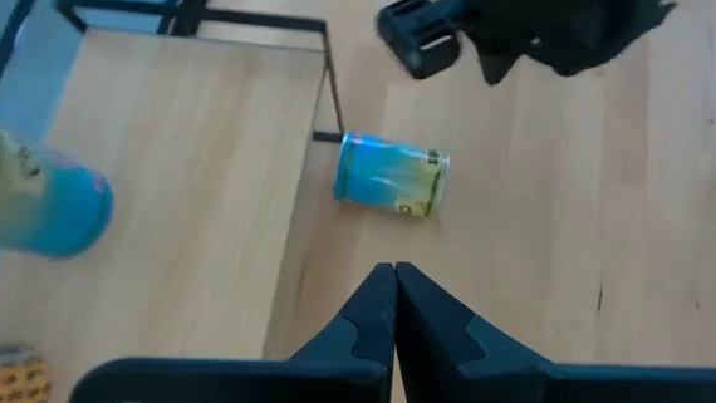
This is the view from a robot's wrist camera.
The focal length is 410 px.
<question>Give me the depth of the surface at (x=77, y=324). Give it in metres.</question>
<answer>0.257</answer>
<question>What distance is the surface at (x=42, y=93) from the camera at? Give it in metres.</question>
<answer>1.399</answer>
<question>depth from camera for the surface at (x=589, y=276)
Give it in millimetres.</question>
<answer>396</answer>
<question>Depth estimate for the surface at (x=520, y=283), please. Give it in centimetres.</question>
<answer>39.6</answer>
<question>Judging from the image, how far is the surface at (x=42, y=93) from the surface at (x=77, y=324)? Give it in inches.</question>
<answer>60.5</answer>
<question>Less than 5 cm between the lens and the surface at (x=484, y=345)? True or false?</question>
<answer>False.</answer>
